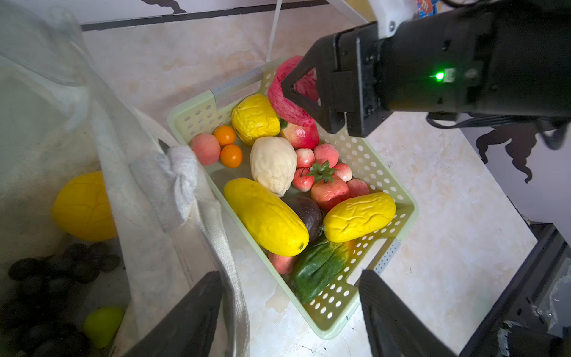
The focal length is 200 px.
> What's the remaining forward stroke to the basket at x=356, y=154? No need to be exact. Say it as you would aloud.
twenty-three centimetres
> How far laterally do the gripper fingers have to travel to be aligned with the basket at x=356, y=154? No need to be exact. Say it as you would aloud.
right: eleven centimetres
